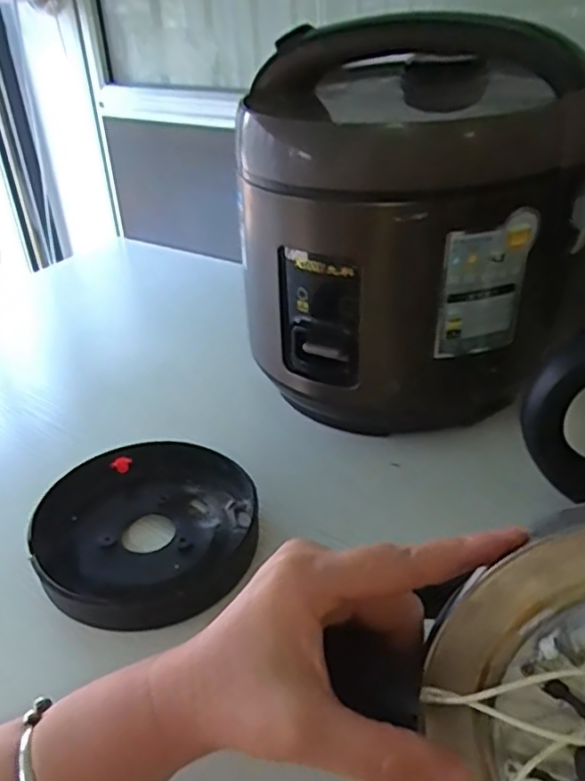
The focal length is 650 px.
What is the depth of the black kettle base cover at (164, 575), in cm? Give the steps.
Edges: (27, 536), (259, 536)
Physical size: about 16.1 cm
Apparent size = 259 - 27 = 232 px
Distance from the camera = focal length * physical size / apparent size = 650 * 16.1 / 232 = 45.1 cm
